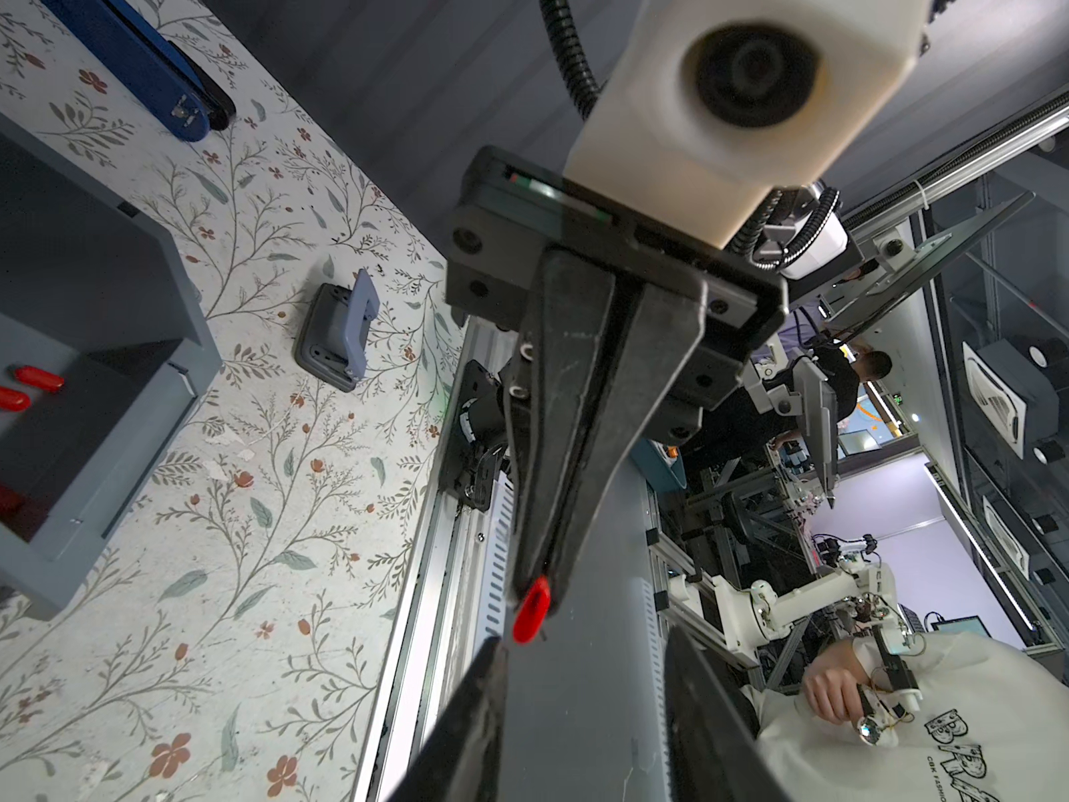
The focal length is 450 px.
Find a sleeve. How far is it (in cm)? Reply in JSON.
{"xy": [533, 610], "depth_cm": 10.6}
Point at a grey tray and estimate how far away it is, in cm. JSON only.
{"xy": [144, 278], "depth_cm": 25.3}
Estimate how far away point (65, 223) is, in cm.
23.0
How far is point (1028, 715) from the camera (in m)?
0.73
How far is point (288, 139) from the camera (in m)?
0.52
